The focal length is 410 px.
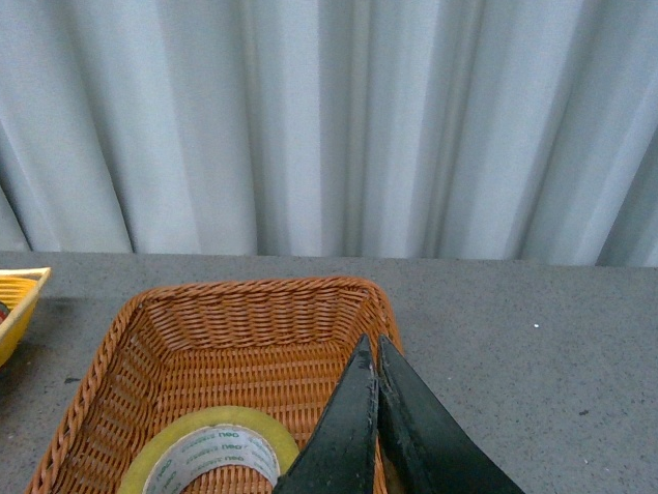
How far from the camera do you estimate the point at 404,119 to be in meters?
0.475

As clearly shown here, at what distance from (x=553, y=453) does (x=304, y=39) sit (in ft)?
1.436

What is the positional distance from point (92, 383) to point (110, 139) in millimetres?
317

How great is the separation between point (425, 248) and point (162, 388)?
38.2 cm

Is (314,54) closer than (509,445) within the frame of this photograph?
No

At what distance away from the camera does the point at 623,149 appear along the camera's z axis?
1.537 ft

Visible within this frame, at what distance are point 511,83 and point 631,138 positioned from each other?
5.97 inches

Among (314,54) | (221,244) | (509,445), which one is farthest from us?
(221,244)

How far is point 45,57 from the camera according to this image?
41.5cm

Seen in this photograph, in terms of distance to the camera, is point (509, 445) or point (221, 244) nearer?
point (509, 445)

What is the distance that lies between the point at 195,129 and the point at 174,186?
8.4 cm

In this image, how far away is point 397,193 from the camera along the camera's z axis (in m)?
0.525

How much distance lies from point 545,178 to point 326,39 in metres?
0.332

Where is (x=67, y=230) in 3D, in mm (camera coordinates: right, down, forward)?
(-344, -22, 540)

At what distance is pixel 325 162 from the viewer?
49.6 centimetres

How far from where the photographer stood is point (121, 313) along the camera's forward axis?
36.5cm

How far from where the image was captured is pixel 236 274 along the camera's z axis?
526 millimetres

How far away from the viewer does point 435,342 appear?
0.426 metres

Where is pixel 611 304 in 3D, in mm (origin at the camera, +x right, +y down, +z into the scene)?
(334, 69, 481)

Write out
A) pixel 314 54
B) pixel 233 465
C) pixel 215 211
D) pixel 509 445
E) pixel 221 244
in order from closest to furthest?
pixel 233 465
pixel 509 445
pixel 314 54
pixel 215 211
pixel 221 244

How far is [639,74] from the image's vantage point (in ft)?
1.415

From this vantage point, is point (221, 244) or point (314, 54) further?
point (221, 244)

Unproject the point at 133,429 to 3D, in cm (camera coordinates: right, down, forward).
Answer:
(-15.1, 14.1, 31.4)
